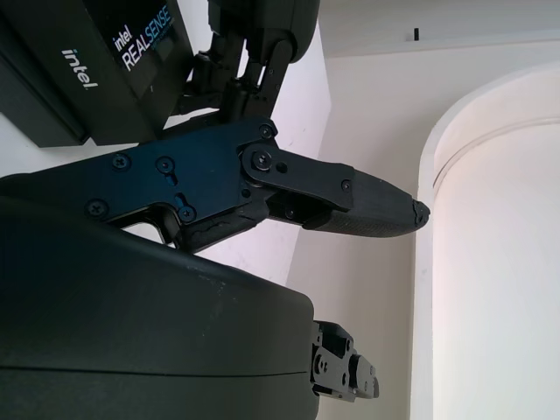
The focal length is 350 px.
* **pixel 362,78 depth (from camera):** 122.7 centimeters.
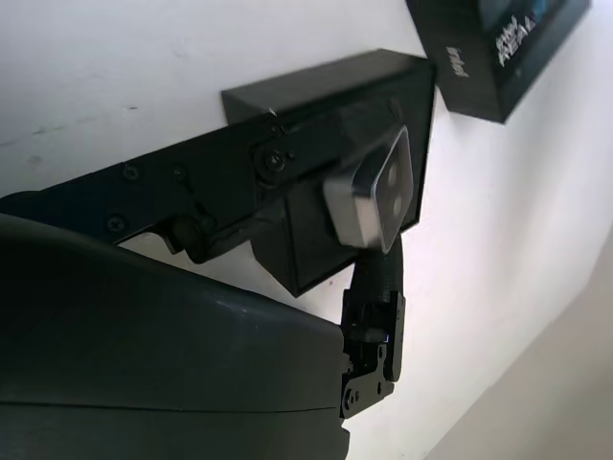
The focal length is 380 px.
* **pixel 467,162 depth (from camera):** 29.1 centimeters.
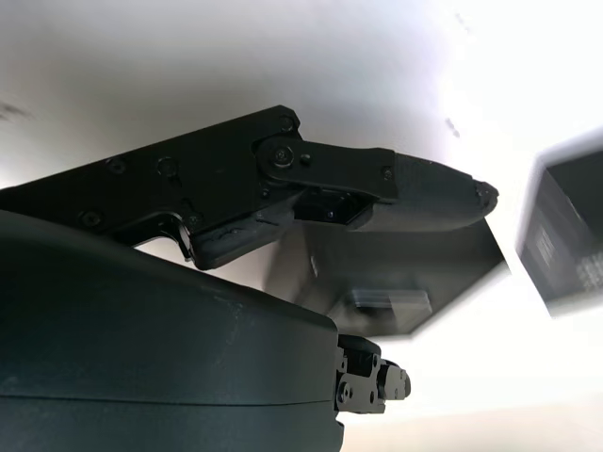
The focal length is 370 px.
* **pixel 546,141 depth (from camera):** 14.9 centimeters.
